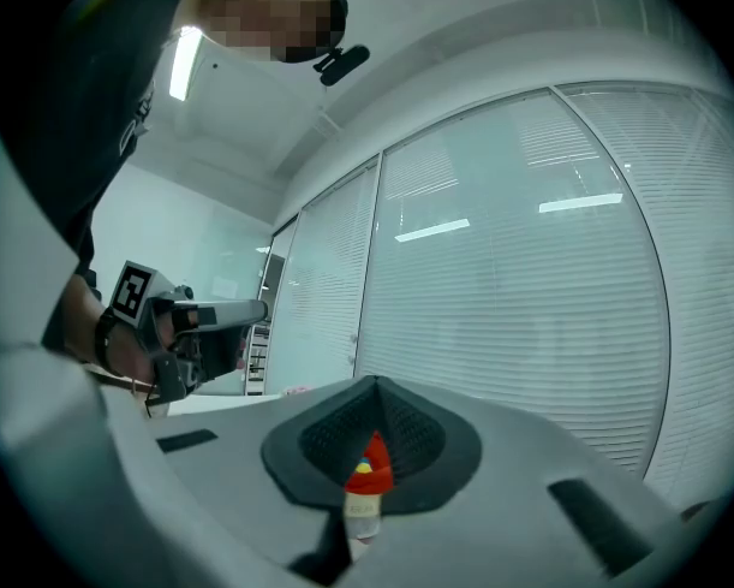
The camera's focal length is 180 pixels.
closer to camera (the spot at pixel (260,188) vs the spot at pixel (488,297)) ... The spot at pixel (488,297)
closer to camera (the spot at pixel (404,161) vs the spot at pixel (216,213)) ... The spot at pixel (404,161)
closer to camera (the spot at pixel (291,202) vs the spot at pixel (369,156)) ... The spot at pixel (369,156)
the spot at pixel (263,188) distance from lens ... 2.28 metres
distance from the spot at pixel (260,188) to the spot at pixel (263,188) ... 0.06 metres
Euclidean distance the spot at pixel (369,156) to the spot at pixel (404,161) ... 0.37 metres
